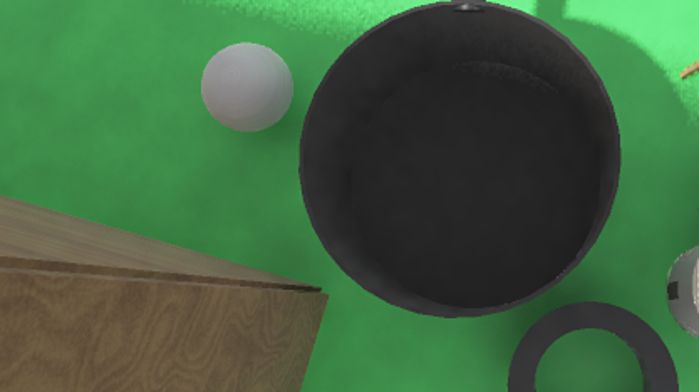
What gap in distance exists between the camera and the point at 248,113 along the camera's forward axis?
59.2 centimetres

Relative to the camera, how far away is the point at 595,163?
57.4 centimetres

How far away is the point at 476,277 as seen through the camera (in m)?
0.584

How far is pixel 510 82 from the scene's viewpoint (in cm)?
59.8

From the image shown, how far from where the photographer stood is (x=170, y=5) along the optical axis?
0.681m

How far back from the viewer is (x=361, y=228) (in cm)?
61.1

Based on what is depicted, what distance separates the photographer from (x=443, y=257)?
592 mm

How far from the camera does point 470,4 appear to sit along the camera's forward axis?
499 mm

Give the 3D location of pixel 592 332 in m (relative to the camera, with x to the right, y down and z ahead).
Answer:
(0.175, 0.098, 0.562)

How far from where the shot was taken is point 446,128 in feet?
1.986

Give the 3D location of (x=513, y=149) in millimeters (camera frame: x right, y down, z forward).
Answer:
(124, -35, 590)
